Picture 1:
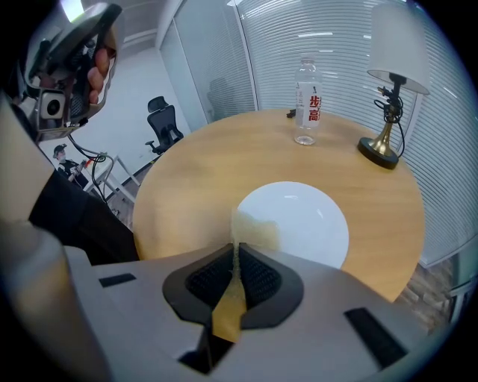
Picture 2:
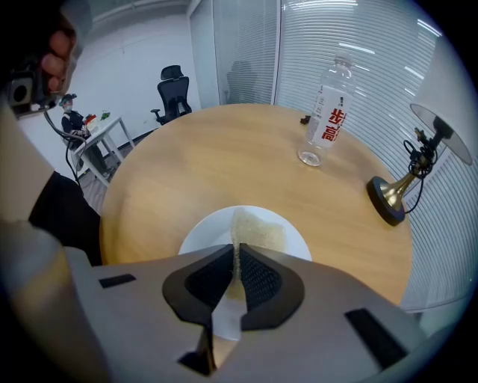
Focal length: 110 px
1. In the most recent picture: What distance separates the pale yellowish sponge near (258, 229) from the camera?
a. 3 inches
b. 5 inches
b
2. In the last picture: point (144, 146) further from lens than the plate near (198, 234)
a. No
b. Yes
b
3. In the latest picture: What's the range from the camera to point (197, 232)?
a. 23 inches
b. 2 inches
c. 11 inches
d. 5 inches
d
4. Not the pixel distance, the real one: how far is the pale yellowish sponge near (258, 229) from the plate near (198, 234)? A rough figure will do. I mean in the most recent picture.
3 inches
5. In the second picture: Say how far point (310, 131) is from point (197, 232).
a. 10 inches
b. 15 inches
a
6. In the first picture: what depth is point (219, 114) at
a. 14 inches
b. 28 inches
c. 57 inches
c
